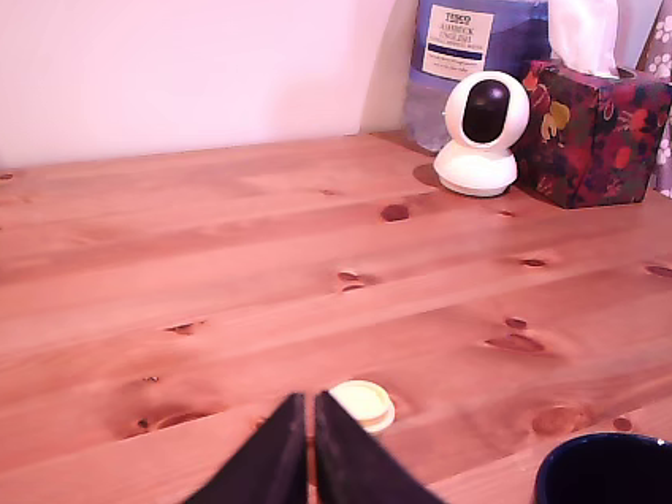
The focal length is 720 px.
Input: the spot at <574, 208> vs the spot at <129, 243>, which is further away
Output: the spot at <574, 208>
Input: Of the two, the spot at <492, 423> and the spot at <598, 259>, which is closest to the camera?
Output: the spot at <492, 423>
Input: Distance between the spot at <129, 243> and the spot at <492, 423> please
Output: about 12.4 in
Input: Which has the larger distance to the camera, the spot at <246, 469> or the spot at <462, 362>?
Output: the spot at <462, 362>
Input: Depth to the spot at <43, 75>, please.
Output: about 25.8 in
